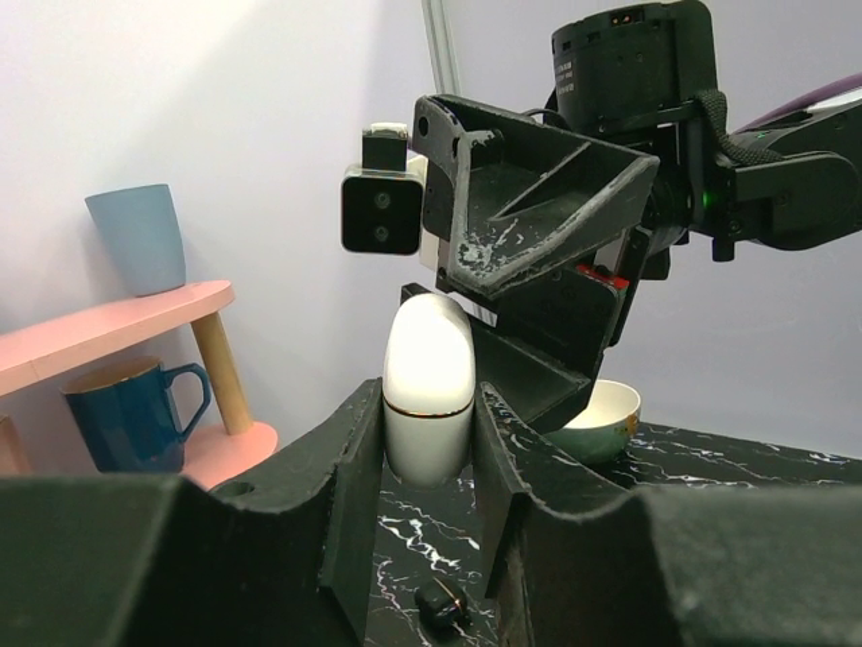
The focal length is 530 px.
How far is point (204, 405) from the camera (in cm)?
50.2
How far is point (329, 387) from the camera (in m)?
0.793
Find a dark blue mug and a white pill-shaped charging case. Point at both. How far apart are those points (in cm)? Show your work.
Dark blue mug: at (121, 403), depth ≈ 45.0 cm
White pill-shaped charging case: at (428, 364), depth ≈ 11.9 cm
Offset across the image ≈ 27.4 cm
Depth offset = 45.0 − 11.9 = 33.1 cm
Total distance = √(offset across the image² + depth offset²) = √(27.4² + 33.1²) = 43.0 cm
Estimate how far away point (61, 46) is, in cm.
50.8
